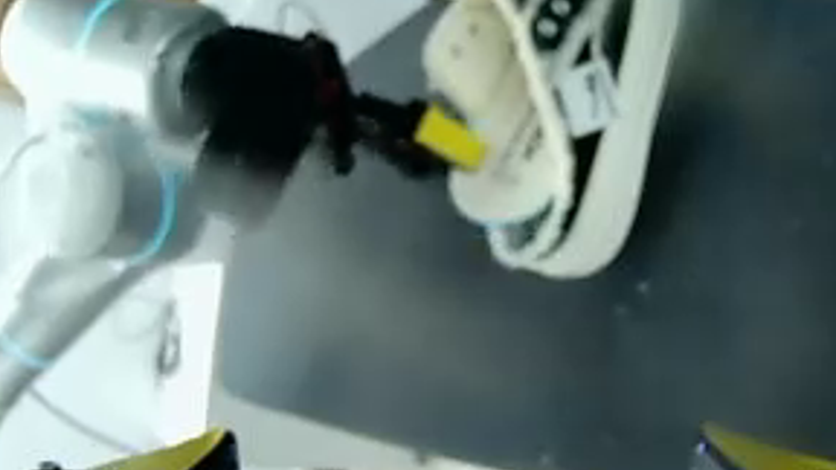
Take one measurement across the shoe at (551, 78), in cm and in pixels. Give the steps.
Physical size ≈ 13.8 cm
Endpoints: (428, 78), (666, 78)
Apparent size = 666 − 428 = 238 px
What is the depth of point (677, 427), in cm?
28.7
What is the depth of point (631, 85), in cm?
32.2
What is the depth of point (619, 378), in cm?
32.0
